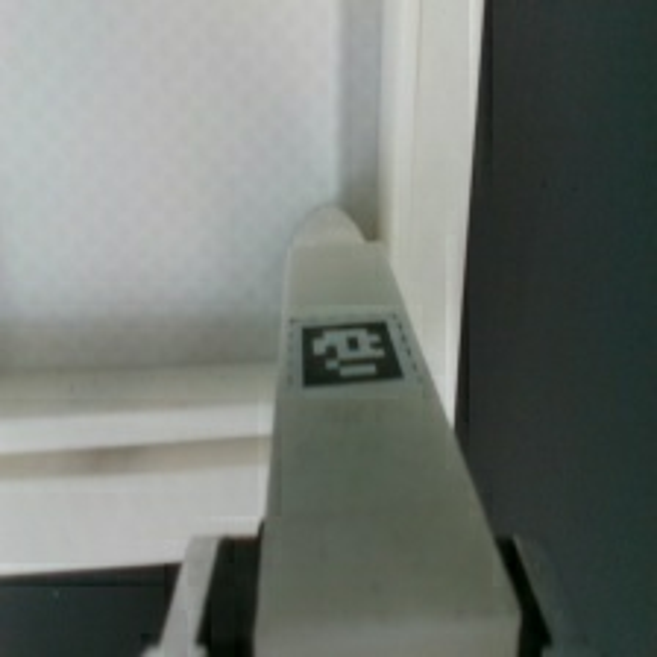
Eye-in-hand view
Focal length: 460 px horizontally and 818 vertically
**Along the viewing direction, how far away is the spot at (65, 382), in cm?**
17.5 cm

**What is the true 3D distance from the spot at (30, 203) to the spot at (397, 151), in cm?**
13.3 cm

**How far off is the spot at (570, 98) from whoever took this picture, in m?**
0.190 m

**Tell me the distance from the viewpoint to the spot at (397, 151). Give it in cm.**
15.8 cm

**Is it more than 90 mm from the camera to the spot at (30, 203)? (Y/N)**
Y

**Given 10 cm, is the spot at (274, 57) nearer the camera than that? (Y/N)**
N

